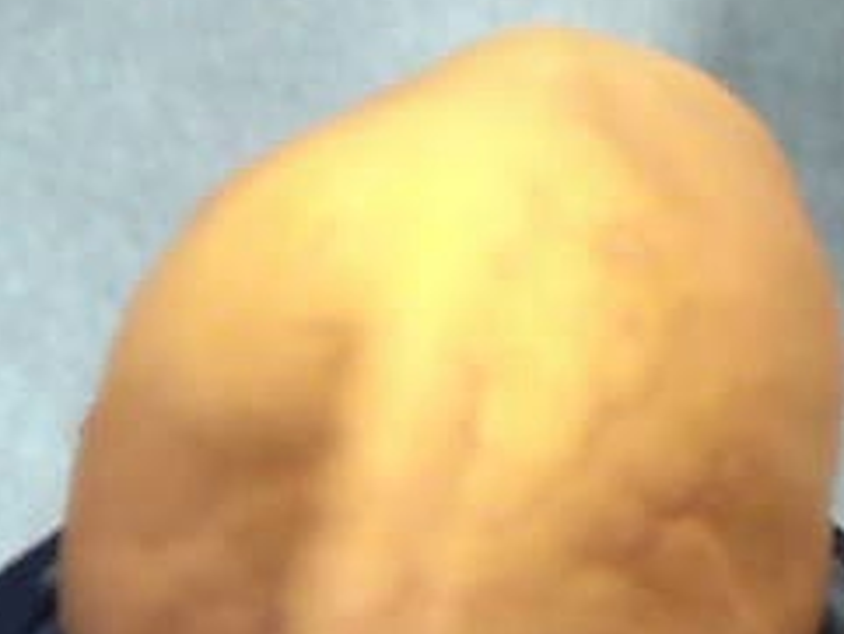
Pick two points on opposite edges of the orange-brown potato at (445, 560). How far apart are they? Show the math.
True size: about 5.1 cm
Edges: (64, 560), (828, 560)
Apparent size = 828 - 64 = 764 px
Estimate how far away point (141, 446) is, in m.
0.100
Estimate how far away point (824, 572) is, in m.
0.110
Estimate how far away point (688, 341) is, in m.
0.098
